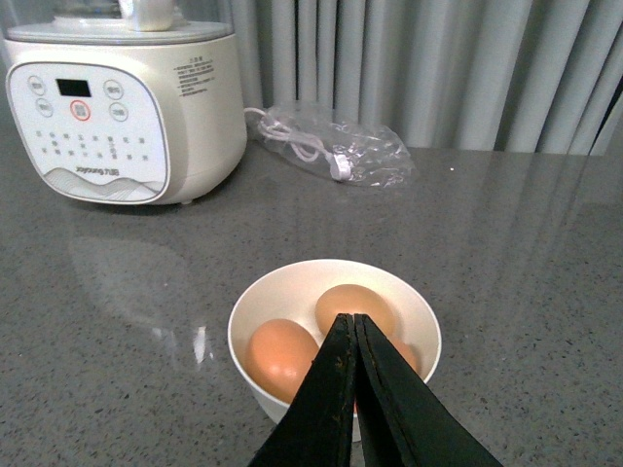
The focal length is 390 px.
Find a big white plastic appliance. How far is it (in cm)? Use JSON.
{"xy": [124, 92], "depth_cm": 32.4}
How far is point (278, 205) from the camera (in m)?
0.435
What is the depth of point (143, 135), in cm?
34.4
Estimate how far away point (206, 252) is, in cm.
35.4
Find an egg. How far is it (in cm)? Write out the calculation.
Location: (348, 299)
Edges: (315, 309), (390, 309)
Apparent span = 390 − 315 = 75 px
True span ≈ 4.7 cm
Depth = focal length × true span / apparent span = 390 × 4.7 / 75 = 24.4 cm
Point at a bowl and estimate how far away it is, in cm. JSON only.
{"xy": [286, 294], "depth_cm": 25.7}
